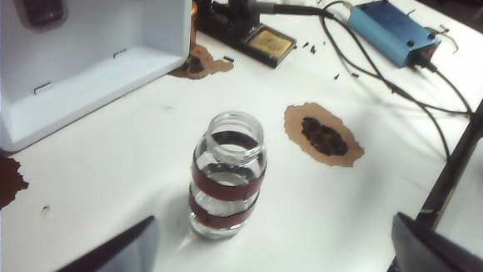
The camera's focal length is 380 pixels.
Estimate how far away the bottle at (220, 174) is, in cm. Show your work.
Real size ~ 5.5 cm
Edges: (192, 171), (262, 179)
Size in pixels = sqrt((262 - 192)**2 + (179 - 171)**2) = 70 px
Distance from the camera = focal length * real size / size in pixels = 380 * 5.5 / 70 = 29.9 cm
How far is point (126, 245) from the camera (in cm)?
8.8
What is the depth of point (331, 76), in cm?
56.7
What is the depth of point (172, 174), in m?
0.400
